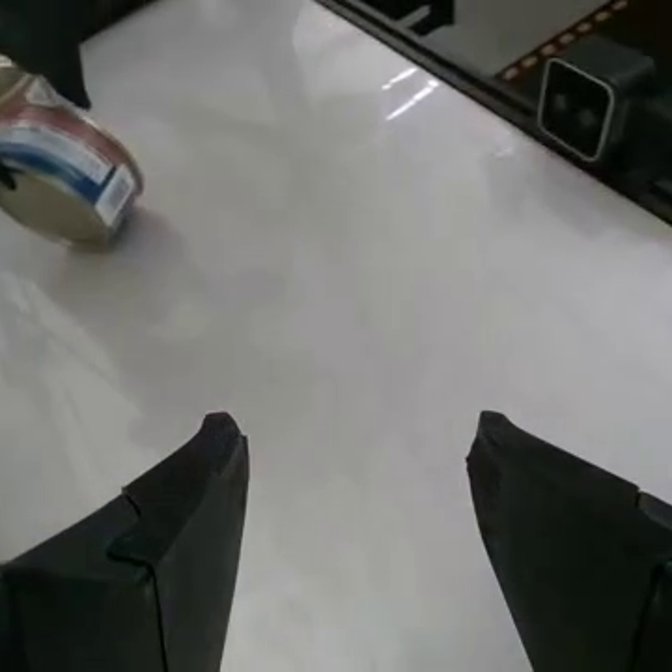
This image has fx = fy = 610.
Query: The gold-lidded tin at (x=77, y=174) — how much sideways and how much up or down to line up?
a: right 0.131 m / down 0.030 m
b: left 0.131 m / down 0.030 m
c: right 0.131 m / up 0.030 m
d: left 0.131 m / up 0.030 m
Result: d
Query: Along the approach direction, how far is the gold-lidded tin at (x=77, y=174) past the fingertips?
a: 0.108 m
b: 0.236 m
c: 0.516 m
d: 1.126 m
Result: b
